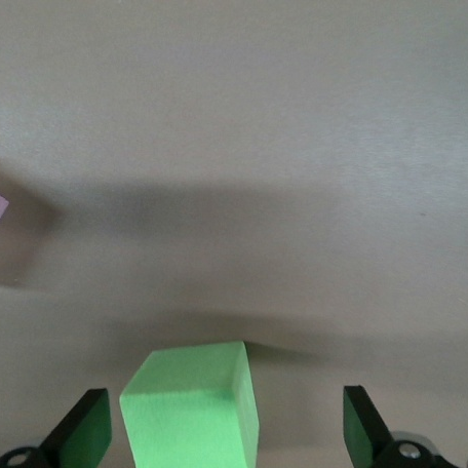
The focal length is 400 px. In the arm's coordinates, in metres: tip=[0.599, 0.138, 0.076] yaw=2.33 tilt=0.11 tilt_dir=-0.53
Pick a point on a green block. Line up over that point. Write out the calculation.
Green block: at (193, 416)
Spot straight below the gripper: (231, 382)
Gap right in the image ~ -0.017 m
Gap up in the image ~ -0.015 m
Image right, in the arm's axes = (cos(yaw), sin(yaw)) = (cos(2.33), sin(2.33)) = (-0.688, 0.725)
Image up, in the arm's axes = (-sin(yaw), cos(yaw)) = (-0.725, -0.688)
Move = gap right * image right + gap up * image up = -0.017 * (-0.688, 0.725) + (-0.015) * (-0.725, -0.688) = (0.023, -0.002) m
Target = tip + move = (0.599, 0.138) + (0.023, -0.002) = (0.622, 0.136) m
Distance to move = sqrt(0.023**2 + (-0.002)**2) = 0.023 m
Lined up already (within 0.02 m)? 0.023 >= 0.02, so no
